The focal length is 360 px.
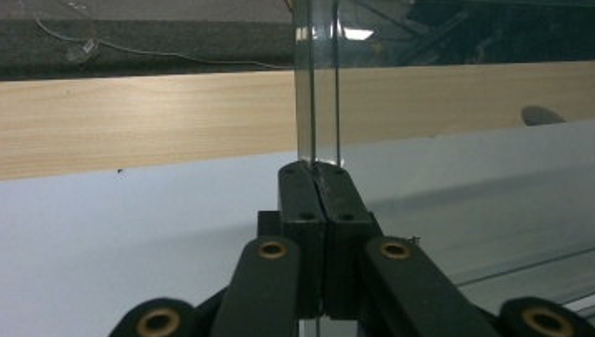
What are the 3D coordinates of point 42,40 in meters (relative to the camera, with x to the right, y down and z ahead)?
(-0.838, -0.421, 1.137)

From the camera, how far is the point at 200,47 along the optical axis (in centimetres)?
130.9

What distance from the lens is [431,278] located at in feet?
0.21

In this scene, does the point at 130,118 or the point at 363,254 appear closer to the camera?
the point at 363,254

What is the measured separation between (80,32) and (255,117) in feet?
4.15

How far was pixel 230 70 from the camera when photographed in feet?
4.18

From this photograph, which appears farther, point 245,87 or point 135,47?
point 135,47

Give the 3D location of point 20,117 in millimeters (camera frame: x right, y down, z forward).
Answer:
(-175, -33, 218)

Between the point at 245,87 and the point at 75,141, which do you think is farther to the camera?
the point at 245,87

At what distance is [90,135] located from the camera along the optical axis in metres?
0.22

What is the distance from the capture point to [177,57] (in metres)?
1.25

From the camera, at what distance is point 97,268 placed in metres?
0.16

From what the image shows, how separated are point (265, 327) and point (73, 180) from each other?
169 mm

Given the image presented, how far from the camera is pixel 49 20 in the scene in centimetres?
120.1

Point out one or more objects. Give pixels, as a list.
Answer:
- lid (462,93)

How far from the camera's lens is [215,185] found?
19.6 cm

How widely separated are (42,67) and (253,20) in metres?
0.80

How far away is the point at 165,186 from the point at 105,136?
2.71 inches
